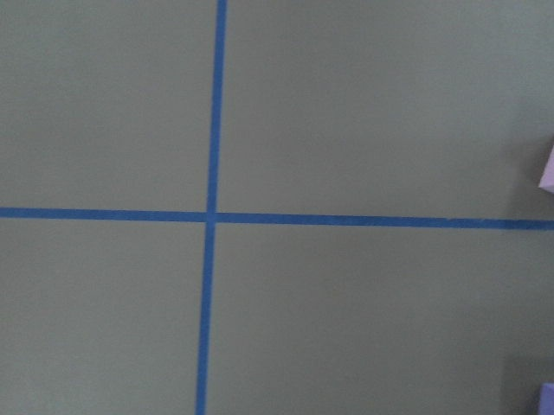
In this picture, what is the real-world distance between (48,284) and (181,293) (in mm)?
132

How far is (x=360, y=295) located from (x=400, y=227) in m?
0.078

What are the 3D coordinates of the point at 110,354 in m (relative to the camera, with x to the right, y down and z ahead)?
(-0.164, 0.143, 0.394)

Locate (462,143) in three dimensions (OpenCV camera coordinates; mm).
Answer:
(185, -65, 401)

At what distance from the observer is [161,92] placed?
1.308ft

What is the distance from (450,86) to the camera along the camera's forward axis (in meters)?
0.402

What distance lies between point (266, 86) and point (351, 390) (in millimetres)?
312

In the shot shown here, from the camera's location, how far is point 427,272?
15.67 inches

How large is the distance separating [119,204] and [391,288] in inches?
11.09

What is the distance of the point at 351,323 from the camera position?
0.396 m

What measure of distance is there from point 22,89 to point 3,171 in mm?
84

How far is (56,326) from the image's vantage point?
1.295 feet

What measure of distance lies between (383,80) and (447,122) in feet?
0.248

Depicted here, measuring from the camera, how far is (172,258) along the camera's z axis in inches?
15.59

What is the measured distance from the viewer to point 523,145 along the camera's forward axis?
0.402 metres

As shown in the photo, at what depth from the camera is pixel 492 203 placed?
0.400 meters

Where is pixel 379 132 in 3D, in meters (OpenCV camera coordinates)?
(0.102, -0.076, 0.400)

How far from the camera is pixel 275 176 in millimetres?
398
